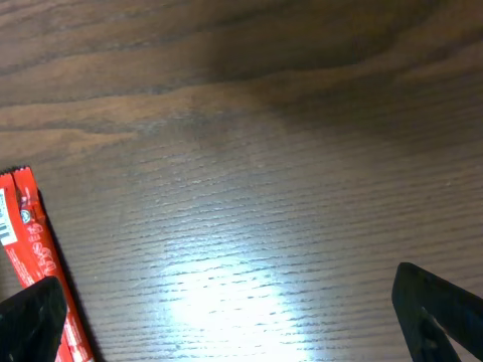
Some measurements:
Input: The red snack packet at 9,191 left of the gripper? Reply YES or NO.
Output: YES
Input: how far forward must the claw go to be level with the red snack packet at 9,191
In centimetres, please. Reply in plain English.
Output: Approximately 10.1 centimetres.
